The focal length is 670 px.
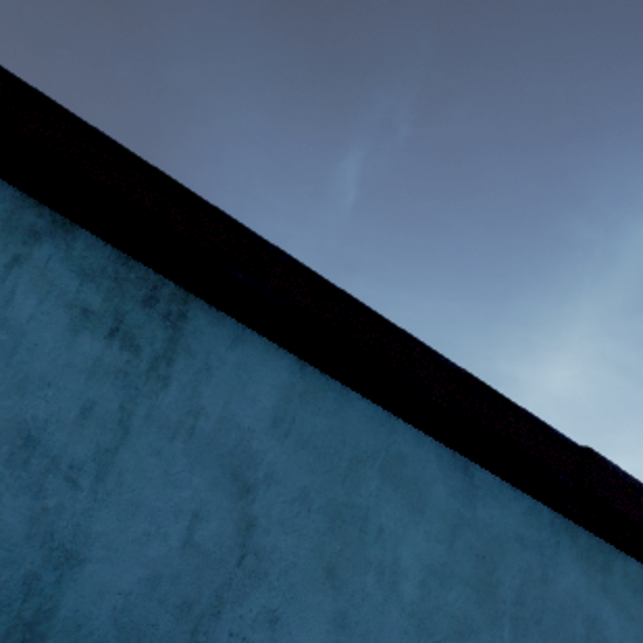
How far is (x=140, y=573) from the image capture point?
1.72 meters

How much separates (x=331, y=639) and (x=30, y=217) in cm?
157

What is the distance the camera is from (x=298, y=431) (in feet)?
7.10

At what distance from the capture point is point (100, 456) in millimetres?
1776

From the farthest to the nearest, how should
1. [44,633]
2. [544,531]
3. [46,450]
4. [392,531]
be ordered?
[544,531], [392,531], [46,450], [44,633]

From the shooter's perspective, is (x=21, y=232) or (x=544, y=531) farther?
(x=544, y=531)

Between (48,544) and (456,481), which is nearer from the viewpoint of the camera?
(48,544)

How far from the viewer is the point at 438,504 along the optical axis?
2.38 m

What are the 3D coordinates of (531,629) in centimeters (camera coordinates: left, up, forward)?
(-77, -115, 244)

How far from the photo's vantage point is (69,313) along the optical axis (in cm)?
187

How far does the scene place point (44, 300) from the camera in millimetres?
1842

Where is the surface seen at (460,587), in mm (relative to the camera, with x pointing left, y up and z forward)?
(-491, -951, 2322)

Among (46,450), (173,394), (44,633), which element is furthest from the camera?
(173,394)

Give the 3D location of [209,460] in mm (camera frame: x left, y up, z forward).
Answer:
(341, -428, 1955)

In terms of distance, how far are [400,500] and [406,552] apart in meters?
0.18

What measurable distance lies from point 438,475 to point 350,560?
0.50 metres

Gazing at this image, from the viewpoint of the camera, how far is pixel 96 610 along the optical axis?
1622 millimetres

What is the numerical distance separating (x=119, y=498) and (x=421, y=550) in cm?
109

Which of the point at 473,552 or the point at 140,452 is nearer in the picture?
the point at 140,452

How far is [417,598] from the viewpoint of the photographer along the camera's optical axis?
221 centimetres

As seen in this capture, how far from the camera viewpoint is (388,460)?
7.63 feet

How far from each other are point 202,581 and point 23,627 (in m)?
0.52

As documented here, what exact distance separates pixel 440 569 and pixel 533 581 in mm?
453
